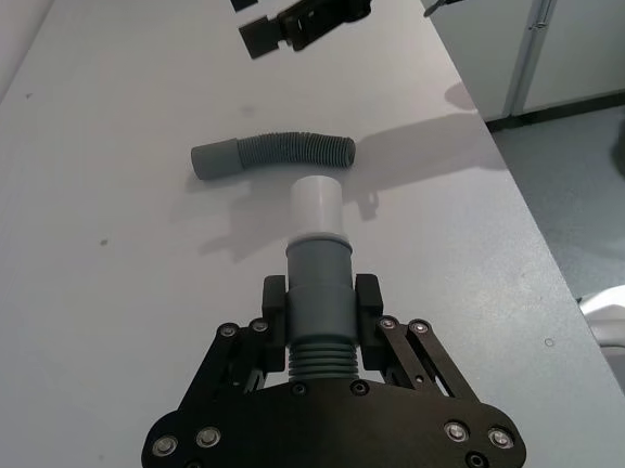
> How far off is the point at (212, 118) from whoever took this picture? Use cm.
Close to 39.4cm.
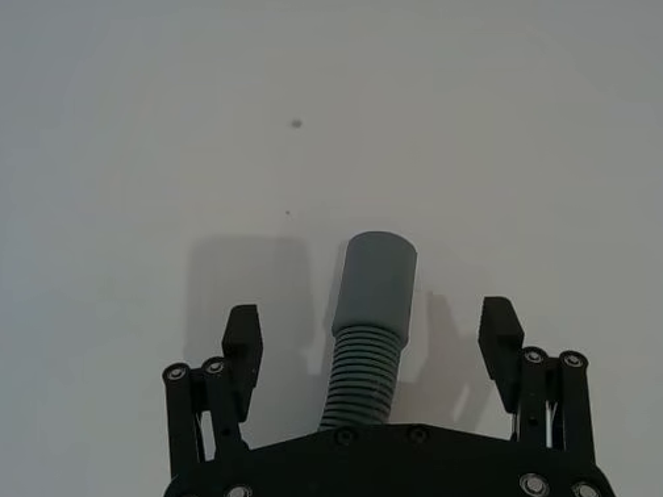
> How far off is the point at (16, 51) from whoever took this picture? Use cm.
Close to 26.9cm.
